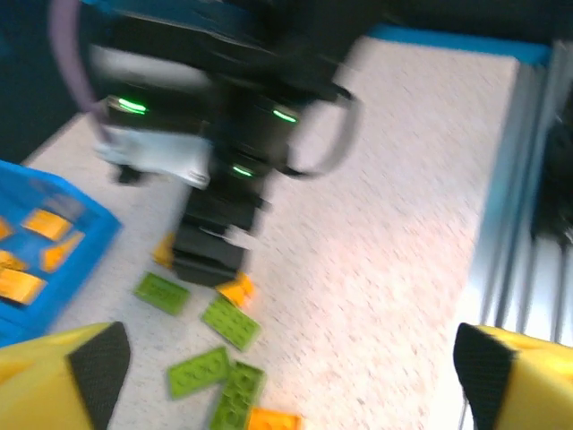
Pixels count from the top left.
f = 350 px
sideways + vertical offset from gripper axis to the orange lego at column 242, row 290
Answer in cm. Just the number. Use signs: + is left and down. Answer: (+5.5, +17.7)
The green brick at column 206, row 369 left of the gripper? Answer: Yes.
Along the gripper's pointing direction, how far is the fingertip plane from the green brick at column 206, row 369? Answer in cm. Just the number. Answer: 17.5
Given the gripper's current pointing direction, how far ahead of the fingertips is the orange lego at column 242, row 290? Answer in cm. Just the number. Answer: 23.6
